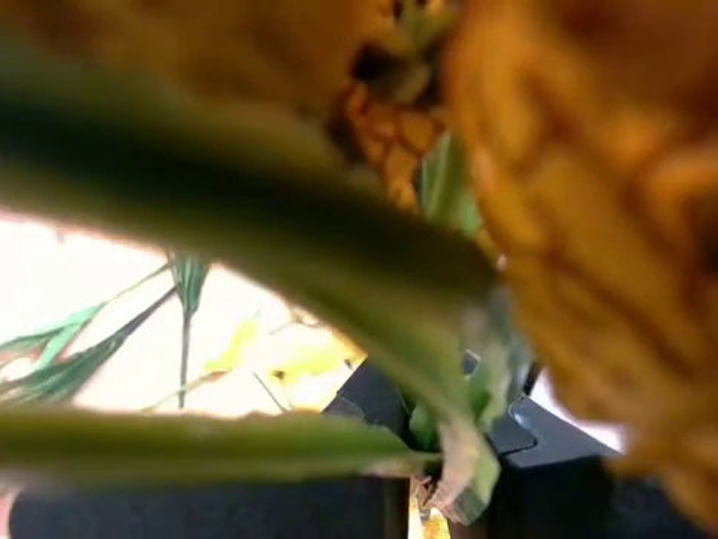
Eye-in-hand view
**Estimate the camera's range to the point at (41,339). Give it in centimeters. Tell me briefly.**
Somewhere near 45.3 centimetres.

**what is distance of the point at (102,294) to the camera
Give it in centimeters. Tell me briefly.**
49.8 centimetres or so.

**Say which is more distant from the camera: the point at (229,292) or the point at (80,390). Answer in a sentence.**
That would be the point at (229,292).

**which one closer to camera, the point at (214,295) or the point at (39,327)? Answer in a sentence.**
It looks like the point at (39,327) is nearer.

**how far apart the point at (102,294) and the point at (229,292)
Give it in centimeters. Tell me briefly.**
approx 12.5 centimetres

**Depth to the point at (29,291), please. Give it in centimeters. Tell me briefly.**
48.2 centimetres.

